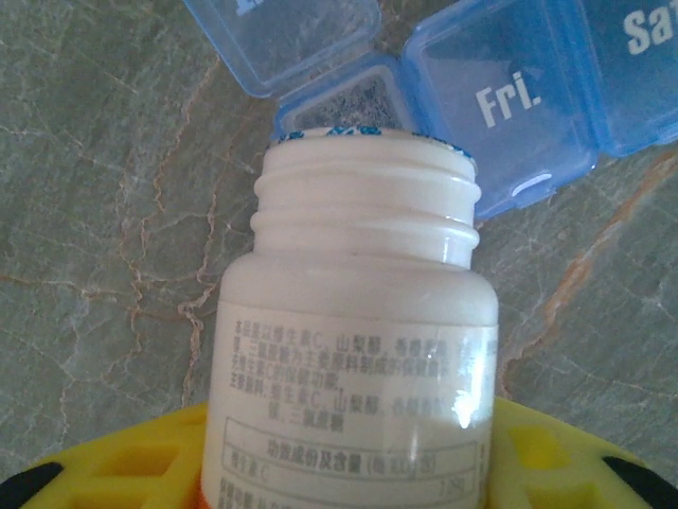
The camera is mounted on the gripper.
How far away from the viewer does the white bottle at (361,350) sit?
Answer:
Depth: 5.6 centimetres.
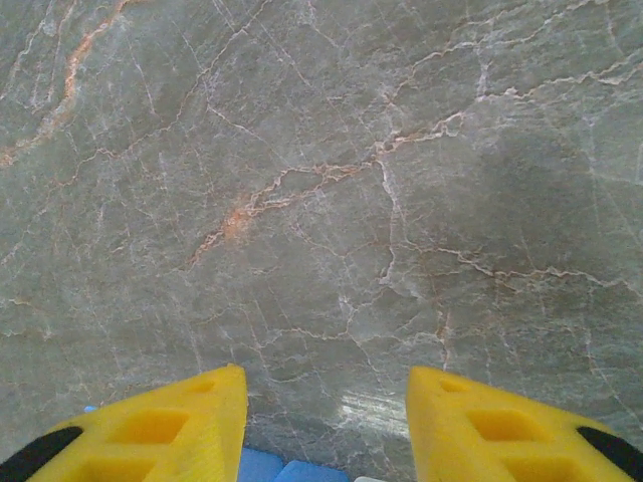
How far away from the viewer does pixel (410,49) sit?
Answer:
Depth: 11.4 centimetres.
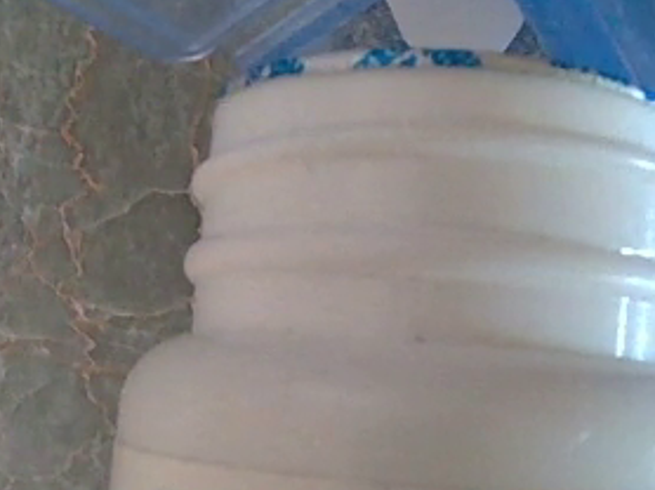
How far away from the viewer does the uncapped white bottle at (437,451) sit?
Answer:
Depth: 5.3 centimetres.
